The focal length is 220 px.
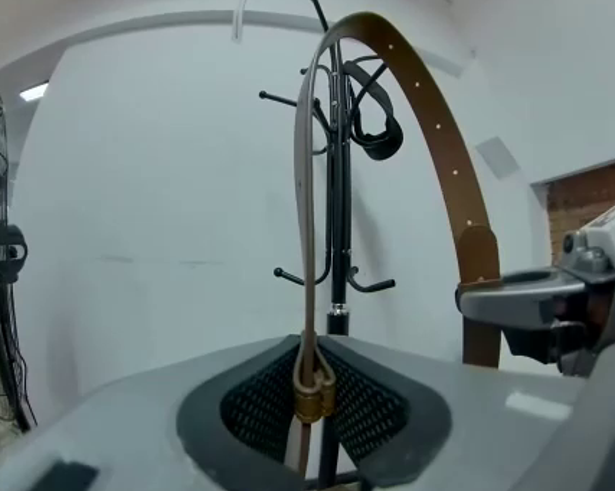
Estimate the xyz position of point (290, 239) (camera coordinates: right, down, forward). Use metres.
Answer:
(-0.057, -0.019, 0.713)

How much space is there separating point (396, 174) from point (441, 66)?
2.838 feet

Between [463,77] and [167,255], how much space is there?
179.4 centimetres

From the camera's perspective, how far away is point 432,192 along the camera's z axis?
83.2 cm

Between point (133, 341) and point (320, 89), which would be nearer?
point (133, 341)

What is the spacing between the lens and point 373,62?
82.4cm

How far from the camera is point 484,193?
904mm

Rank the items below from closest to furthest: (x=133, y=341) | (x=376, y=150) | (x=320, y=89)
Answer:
(x=376, y=150), (x=133, y=341), (x=320, y=89)

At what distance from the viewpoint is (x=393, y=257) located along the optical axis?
0.779 m

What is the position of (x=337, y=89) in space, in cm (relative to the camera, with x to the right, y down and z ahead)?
(7.3, -37.5, 45.0)

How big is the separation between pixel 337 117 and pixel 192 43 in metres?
0.850

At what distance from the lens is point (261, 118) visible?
71.1cm

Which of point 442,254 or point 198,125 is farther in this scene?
point 442,254

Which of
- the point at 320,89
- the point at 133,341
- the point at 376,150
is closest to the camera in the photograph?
the point at 376,150

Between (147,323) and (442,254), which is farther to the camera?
(442,254)

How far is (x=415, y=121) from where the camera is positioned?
2.756 ft

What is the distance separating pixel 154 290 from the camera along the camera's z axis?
2.051 feet

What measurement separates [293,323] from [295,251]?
0.786 feet

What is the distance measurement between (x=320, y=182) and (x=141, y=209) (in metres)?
0.620

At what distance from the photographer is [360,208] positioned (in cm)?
76.3

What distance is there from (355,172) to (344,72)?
35.8cm

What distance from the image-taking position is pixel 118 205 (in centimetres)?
60.7

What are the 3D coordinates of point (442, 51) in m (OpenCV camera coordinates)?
(0.809, -1.144, 0.883)
